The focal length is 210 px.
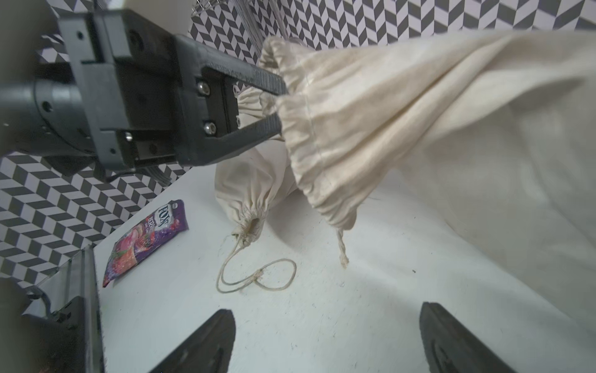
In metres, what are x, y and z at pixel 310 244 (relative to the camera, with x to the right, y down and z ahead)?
(0.007, 0.064, 0.270)

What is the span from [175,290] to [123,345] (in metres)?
0.086

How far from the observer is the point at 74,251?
20.56 inches

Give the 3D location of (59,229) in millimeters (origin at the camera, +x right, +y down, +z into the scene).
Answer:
(-586, 85, 497)

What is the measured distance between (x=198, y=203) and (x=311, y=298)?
333 millimetres

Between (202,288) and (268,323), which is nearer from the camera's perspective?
(268,323)

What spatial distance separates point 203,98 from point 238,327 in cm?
23.0

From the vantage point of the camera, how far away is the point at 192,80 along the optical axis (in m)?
0.112

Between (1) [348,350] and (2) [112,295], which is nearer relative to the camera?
(1) [348,350]

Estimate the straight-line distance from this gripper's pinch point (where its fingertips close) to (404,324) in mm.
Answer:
138

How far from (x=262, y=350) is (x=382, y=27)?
23.28 inches

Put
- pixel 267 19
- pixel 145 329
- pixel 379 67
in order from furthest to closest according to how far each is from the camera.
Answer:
pixel 267 19, pixel 145 329, pixel 379 67

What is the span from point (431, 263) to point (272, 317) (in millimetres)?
175

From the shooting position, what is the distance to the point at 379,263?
0.227m

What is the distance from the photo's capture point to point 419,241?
22.8 centimetres

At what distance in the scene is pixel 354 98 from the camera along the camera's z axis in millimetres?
86

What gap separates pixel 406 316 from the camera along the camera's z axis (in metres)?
0.189

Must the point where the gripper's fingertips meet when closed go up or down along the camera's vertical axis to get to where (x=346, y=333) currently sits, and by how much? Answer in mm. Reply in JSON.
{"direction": "down", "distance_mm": 71}

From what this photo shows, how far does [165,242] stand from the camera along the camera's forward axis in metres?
0.403

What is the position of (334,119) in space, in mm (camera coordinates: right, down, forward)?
(13, -29, 89)

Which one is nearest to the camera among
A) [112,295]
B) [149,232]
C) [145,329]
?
[145,329]

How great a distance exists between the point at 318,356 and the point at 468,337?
0.518 feet

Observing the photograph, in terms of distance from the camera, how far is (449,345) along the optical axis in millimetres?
71

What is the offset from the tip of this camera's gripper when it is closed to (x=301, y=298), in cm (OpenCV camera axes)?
(-0.5, 5.8, 13.2)

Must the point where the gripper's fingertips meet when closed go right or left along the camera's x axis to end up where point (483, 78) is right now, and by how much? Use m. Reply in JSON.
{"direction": "right", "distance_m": 0.064}

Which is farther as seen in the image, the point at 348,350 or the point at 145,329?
the point at 145,329

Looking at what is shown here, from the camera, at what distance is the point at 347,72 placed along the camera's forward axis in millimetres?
90
